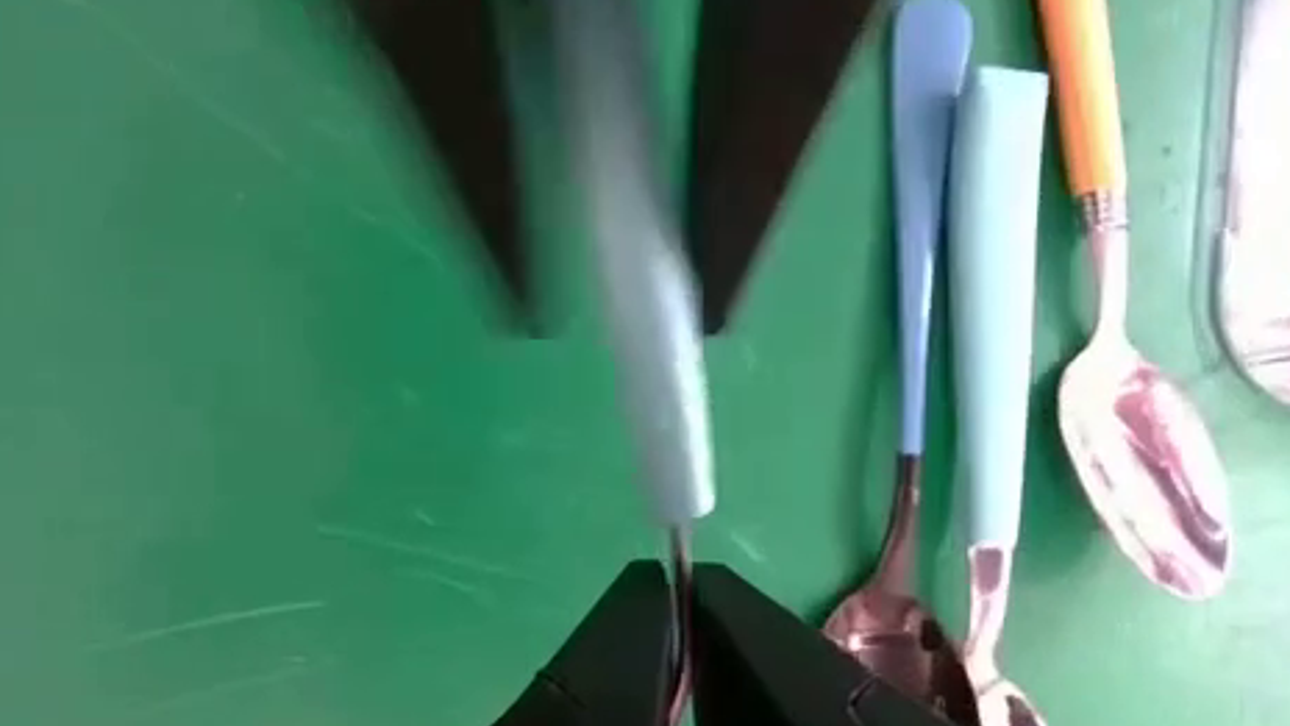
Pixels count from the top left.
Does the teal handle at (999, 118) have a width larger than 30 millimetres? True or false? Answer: False
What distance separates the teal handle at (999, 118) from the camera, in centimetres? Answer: It's roughly 20.6 centimetres from the lens.
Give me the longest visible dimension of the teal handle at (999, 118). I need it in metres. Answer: 0.109 metres, roughly.
